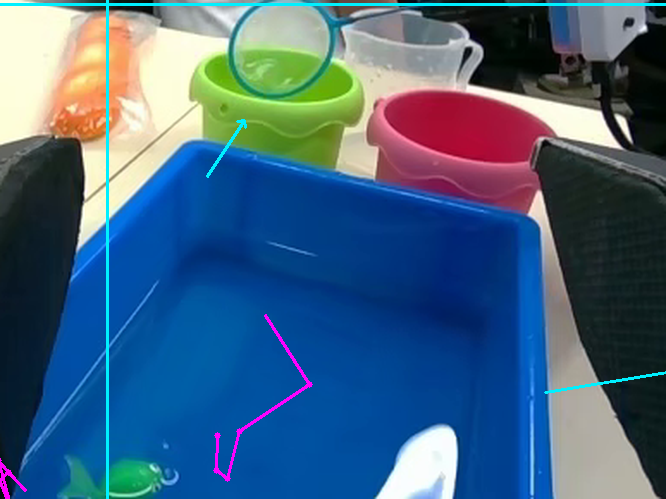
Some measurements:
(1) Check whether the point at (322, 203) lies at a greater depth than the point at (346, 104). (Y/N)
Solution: N
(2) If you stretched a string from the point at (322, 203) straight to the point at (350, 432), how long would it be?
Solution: Straight line: 12.0 cm.
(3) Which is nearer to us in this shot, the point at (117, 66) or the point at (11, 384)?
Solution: The point at (11, 384) is nearer.
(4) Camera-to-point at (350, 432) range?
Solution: The camera is 30.4 cm from the point at (350, 432).
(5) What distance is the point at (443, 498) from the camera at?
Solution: The depth is 28.2 cm.
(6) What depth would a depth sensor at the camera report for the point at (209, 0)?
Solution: About 94.7 cm.
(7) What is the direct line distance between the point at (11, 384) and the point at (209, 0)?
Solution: It comes to 96.7 cm.
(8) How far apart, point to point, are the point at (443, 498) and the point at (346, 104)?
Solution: About 24.0 cm.
